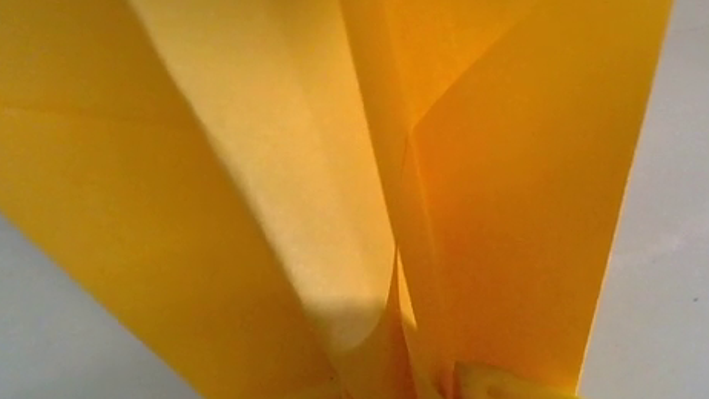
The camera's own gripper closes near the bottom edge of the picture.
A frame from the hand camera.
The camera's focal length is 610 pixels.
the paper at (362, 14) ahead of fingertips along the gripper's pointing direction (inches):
0.8
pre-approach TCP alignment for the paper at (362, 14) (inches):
left 0.4; up 2.1
